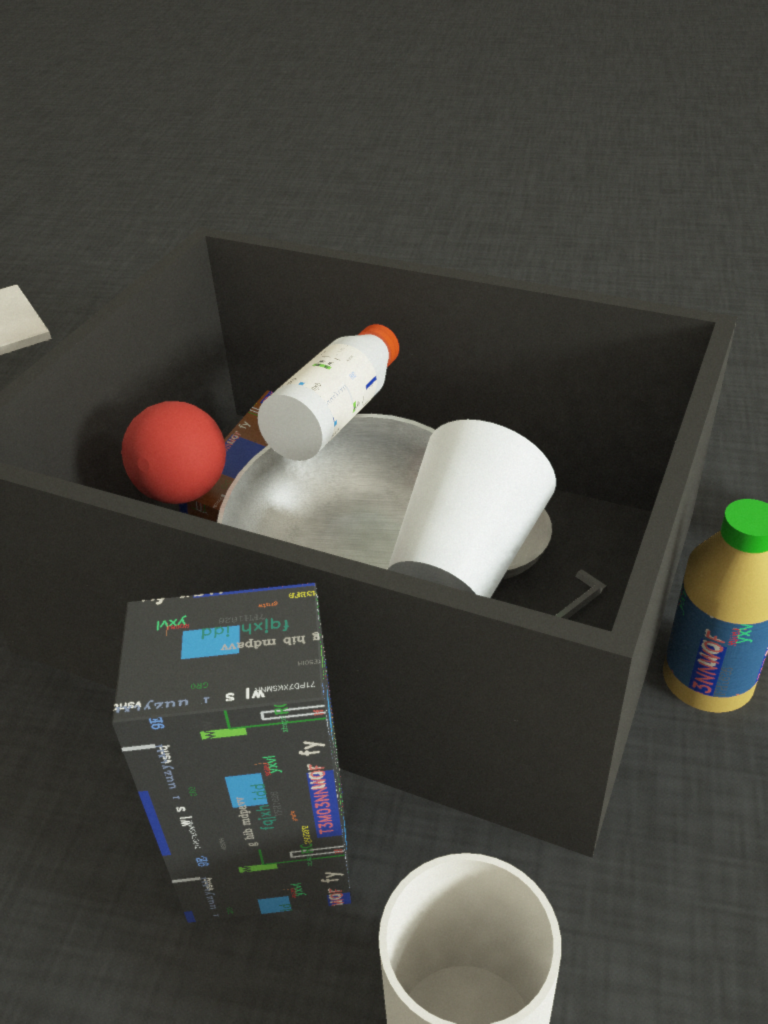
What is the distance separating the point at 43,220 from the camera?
1166 millimetres

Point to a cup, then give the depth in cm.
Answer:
(472,506), 50.6 cm

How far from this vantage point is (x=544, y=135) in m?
1.295

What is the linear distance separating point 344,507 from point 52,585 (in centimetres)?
19.2

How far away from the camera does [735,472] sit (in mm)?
771

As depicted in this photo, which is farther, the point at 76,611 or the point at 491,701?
the point at 76,611

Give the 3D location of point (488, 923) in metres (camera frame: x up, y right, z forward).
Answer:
(-0.192, 0.049, 0.456)

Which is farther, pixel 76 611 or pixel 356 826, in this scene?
pixel 76 611

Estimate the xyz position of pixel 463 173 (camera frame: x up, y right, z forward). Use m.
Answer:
(0.421, 0.099, 1.216)

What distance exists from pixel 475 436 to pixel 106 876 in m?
0.316

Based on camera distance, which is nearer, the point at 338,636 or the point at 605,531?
the point at 338,636

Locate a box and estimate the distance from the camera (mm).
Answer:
(235, 749), 420 mm

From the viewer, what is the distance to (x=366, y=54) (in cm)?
157.6

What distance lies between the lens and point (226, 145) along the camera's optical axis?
1316mm

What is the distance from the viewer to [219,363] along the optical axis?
2.639 ft

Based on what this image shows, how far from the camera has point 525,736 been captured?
0.489 m

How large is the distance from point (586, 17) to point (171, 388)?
1.298 meters

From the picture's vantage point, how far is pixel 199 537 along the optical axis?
49.3cm

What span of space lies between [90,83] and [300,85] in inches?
13.24
